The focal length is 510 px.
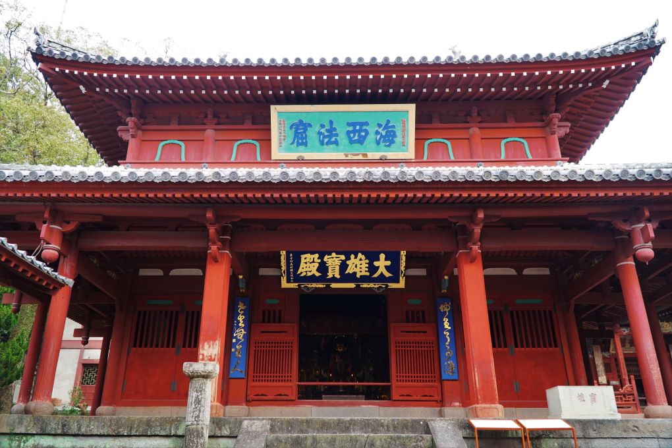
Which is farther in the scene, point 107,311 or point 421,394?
point 107,311

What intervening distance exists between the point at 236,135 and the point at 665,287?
10725mm

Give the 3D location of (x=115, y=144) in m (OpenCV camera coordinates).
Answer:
(-6.07, -2.19, 14.10)

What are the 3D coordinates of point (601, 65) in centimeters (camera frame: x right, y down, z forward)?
(581, -347, 1121)

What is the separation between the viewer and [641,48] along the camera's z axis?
10.9 metres

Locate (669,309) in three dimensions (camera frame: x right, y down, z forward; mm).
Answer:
(9998, 2556, 15336)

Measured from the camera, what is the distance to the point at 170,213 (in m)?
9.33

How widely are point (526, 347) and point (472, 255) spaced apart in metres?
3.60

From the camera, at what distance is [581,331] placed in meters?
16.2

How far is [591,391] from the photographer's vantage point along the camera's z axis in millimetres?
7840

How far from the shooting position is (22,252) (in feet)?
23.8

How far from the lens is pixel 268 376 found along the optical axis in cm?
1127

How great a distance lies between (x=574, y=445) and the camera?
23.2 feet

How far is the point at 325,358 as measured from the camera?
17.6 metres

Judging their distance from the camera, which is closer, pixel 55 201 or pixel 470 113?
pixel 55 201

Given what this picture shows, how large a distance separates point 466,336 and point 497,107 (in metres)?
6.11

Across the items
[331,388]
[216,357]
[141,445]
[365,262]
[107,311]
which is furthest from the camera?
[331,388]

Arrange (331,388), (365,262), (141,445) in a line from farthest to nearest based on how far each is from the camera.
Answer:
(331,388) → (365,262) → (141,445)

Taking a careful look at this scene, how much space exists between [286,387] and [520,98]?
28.6 ft

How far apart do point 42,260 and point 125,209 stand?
1.84 m

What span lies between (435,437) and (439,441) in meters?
0.12

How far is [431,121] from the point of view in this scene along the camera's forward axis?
12.5 meters
